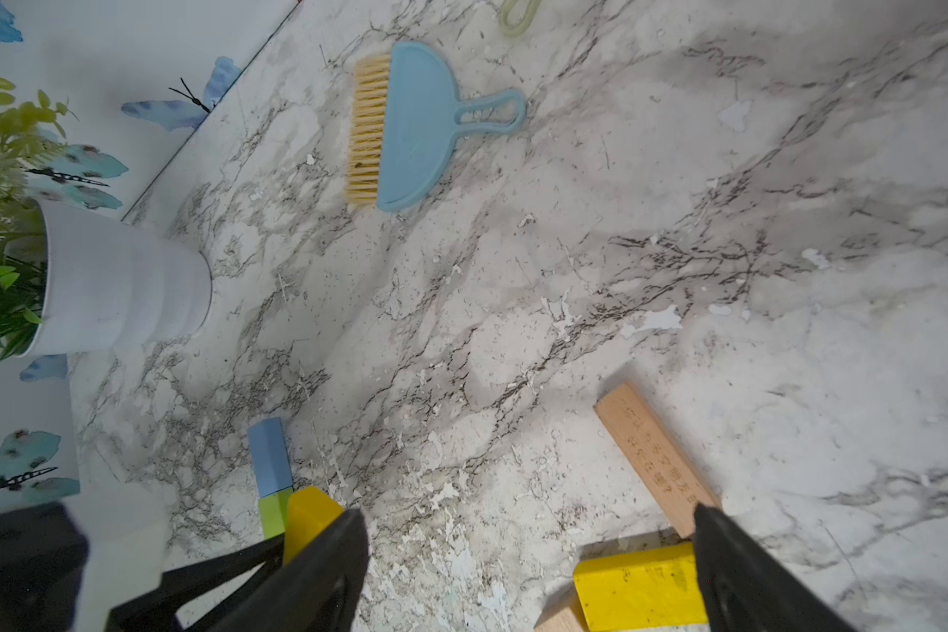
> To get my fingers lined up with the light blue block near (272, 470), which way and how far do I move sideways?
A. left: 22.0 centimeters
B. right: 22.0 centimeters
A.
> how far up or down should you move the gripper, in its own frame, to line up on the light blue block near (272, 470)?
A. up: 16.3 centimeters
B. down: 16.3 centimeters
B.
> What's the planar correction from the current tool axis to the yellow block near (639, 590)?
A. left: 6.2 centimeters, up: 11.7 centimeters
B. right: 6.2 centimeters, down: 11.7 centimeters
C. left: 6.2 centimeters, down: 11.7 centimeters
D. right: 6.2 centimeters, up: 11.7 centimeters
B.
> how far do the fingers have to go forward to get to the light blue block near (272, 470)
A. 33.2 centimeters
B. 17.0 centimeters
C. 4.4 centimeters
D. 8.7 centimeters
B.
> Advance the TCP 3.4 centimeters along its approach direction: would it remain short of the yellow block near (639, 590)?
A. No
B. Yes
B.
